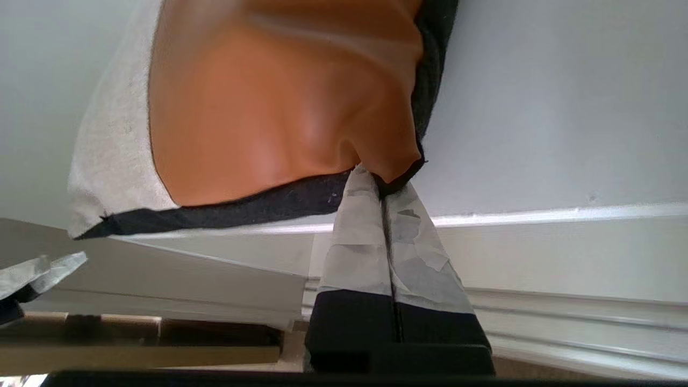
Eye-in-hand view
1. For this image, determine the depth of the point at [551, 279].
51.2 cm.
2. Is the distance from the camera to the point at [48, 76] smaller than the distance from the camera to the point at [557, 58]? Write 1 for yes and 0 for no.
0
3. How far away does the point at [165, 36] sit from the point where this was shot?
22.6 cm.
4. Give me the range from the camera to the point at [16, 246].
46.5 cm.
5. So how far is the point at [48, 76] from the point at [11, 172]?
15.0 cm.
